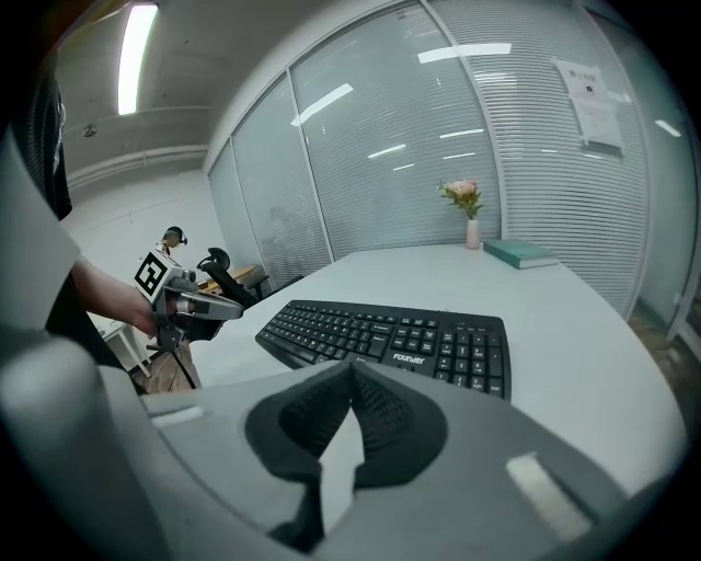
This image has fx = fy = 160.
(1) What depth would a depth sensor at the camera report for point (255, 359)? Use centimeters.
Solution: 28.6 cm.
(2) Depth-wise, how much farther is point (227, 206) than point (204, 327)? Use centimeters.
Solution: 165.3 cm.
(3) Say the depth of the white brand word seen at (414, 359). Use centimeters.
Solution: 18.7 cm.
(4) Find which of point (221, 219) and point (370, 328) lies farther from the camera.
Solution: Point (221, 219).
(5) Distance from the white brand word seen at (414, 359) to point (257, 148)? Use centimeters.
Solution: 195.2 cm.
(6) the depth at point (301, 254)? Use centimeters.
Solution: 145.1 cm.
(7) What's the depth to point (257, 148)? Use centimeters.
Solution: 121.6 cm.
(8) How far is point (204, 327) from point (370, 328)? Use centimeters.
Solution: 29.8 cm.
